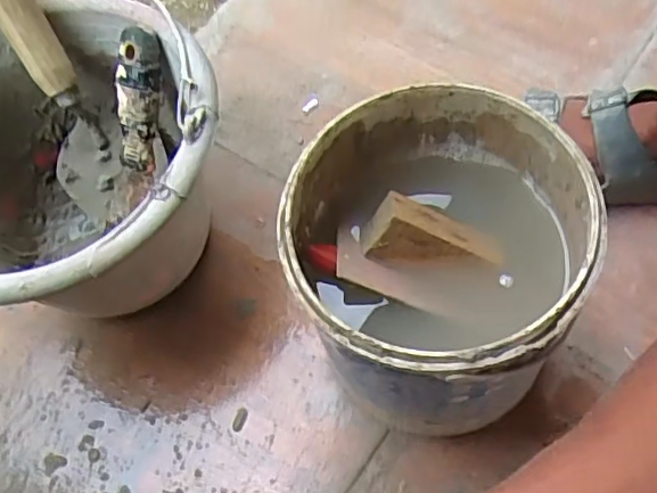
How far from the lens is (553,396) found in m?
0.510

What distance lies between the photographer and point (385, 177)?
1.580ft

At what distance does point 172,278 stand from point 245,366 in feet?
0.298

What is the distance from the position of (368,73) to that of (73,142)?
0.270 meters

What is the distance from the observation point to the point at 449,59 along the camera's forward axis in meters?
0.643

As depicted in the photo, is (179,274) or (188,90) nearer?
(188,90)

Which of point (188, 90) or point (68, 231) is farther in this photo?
point (68, 231)

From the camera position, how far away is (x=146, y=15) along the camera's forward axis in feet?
1.715

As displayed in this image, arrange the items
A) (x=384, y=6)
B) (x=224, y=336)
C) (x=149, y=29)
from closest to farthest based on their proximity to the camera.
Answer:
1. (x=149, y=29)
2. (x=224, y=336)
3. (x=384, y=6)

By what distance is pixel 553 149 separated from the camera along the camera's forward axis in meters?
0.410

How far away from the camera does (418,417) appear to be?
0.513m

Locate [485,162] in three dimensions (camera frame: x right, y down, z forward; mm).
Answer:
(108, -57, 464)

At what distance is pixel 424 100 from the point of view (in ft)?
1.411

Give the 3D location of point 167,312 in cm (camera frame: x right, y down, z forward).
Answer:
(-13.5, 5.7, 58.8)

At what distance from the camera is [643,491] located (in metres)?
0.288

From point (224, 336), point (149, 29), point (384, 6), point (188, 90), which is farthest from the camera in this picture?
point (384, 6)

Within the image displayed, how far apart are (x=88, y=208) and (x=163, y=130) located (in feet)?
0.303

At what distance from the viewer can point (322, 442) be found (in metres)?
0.513

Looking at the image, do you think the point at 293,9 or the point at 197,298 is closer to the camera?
the point at 197,298

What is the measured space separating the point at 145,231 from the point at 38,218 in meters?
0.227

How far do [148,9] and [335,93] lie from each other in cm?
19.6

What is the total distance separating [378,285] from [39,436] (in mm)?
304

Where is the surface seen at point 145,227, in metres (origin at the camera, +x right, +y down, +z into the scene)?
(-0.113, -0.011, 0.433)
